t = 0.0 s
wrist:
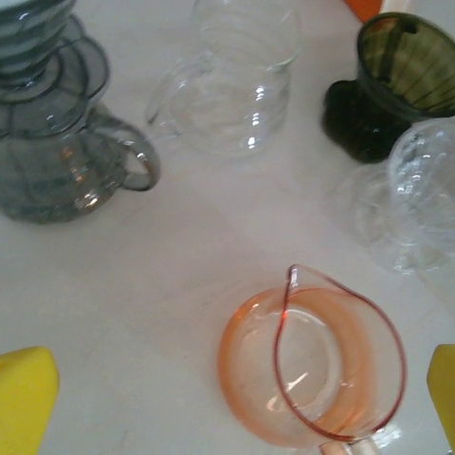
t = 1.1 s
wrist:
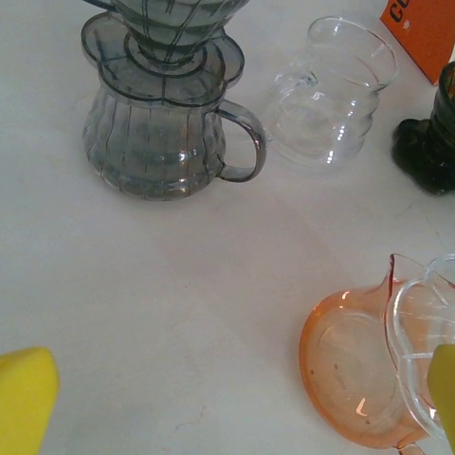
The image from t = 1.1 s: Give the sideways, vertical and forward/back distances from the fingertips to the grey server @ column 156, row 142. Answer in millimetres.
55 left / 16 up / 173 forward
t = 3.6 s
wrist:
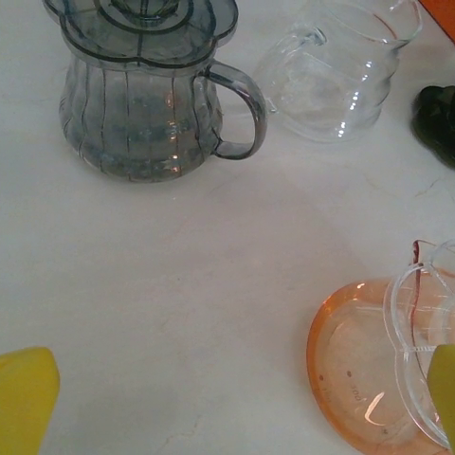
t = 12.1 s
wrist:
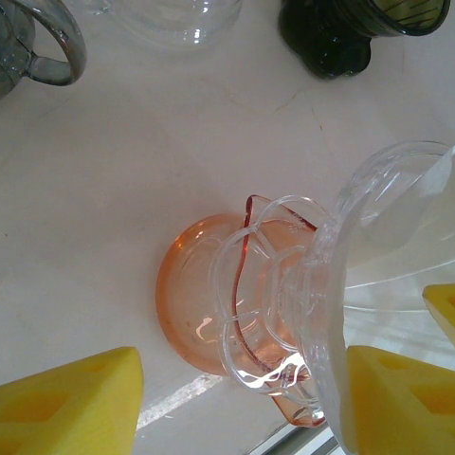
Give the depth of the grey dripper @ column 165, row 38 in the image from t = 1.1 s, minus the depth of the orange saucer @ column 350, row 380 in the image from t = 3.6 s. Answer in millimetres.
-39
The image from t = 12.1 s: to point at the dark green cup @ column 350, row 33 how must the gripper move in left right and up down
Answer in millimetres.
87 right / 83 up
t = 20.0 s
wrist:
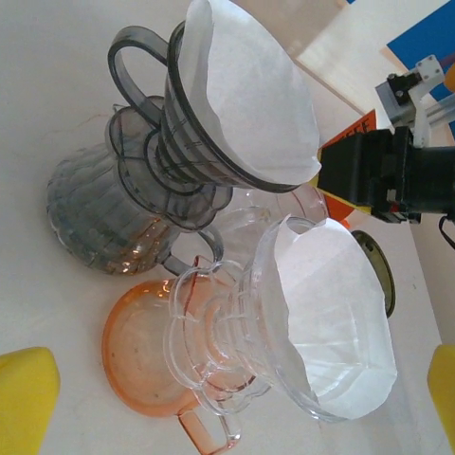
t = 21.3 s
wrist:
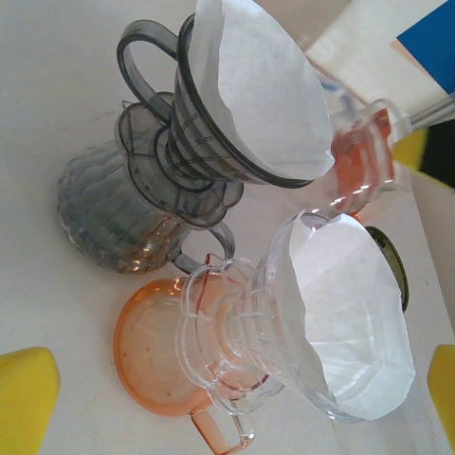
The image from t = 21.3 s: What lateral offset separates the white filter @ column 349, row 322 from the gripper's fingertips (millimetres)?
65 right
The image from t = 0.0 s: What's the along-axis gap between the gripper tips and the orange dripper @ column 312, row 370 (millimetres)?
130
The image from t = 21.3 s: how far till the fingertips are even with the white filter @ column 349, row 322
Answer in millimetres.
106
